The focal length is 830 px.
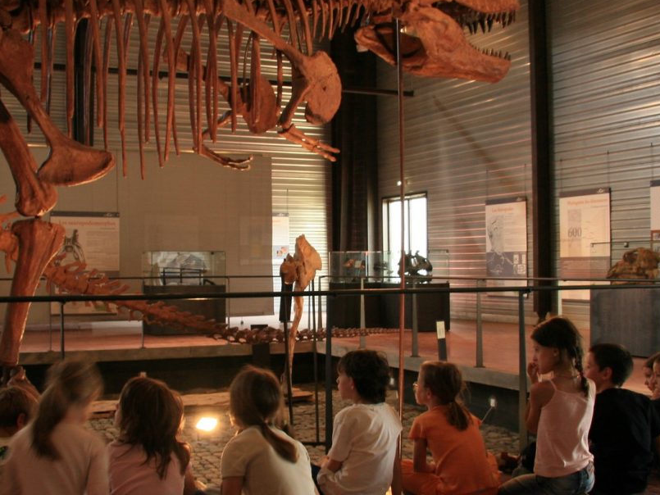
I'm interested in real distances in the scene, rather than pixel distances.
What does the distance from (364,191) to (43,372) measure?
33.2 ft

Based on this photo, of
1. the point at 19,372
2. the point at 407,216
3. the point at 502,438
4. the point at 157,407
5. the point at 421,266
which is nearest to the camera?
the point at 157,407

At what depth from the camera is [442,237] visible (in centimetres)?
1726

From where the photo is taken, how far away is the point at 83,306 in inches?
532

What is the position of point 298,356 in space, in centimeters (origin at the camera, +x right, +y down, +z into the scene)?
(-47, 164, 1241)

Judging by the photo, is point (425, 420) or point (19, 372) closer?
point (425, 420)

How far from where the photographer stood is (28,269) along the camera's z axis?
5.21 m

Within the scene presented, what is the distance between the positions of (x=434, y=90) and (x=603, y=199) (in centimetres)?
550

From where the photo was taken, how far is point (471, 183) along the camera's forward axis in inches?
636

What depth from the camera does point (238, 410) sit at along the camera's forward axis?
317 cm

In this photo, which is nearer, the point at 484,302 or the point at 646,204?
the point at 646,204

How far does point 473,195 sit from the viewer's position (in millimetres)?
16113

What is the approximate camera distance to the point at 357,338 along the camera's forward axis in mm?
12259

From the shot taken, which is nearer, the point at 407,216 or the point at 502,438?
the point at 502,438

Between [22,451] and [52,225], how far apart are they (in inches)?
98.7

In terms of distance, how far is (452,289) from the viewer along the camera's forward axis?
4.82m

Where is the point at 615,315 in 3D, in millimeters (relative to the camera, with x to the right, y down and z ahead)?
(3245, 780, 9503)

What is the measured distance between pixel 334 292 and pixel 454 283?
12408mm

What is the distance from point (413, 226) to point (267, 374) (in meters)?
15.5

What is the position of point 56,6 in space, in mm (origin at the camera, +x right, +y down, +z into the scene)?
(-1758, -1554, 5341)

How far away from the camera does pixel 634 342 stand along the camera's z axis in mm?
9238

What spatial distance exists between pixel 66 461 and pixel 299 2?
3.98m

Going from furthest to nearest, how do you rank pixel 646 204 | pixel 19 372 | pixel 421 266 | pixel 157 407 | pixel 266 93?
1. pixel 421 266
2. pixel 646 204
3. pixel 266 93
4. pixel 19 372
5. pixel 157 407
